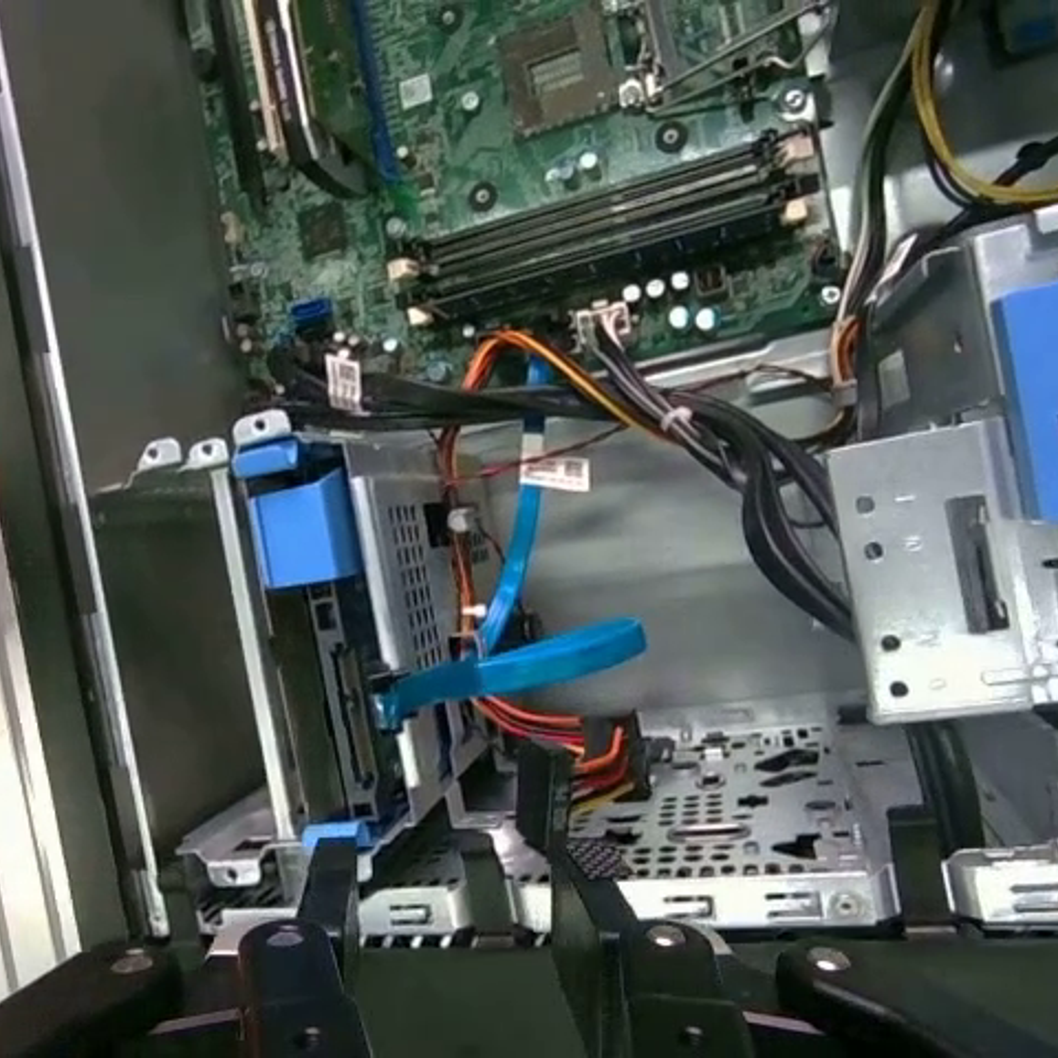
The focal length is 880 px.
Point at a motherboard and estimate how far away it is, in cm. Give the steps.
Position in the image: (444, 170)
Edge pixels: (219, 191), (823, 191)
Size in pixels = 823 - 219 = 604 px
Actual size ≈ 25.3 cm
Distance from the camera = focal length · actual size / size in pixels = 880 · 25.3 / 604 = 36.9 cm
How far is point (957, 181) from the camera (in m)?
0.278
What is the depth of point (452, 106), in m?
0.361
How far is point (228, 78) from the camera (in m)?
0.387
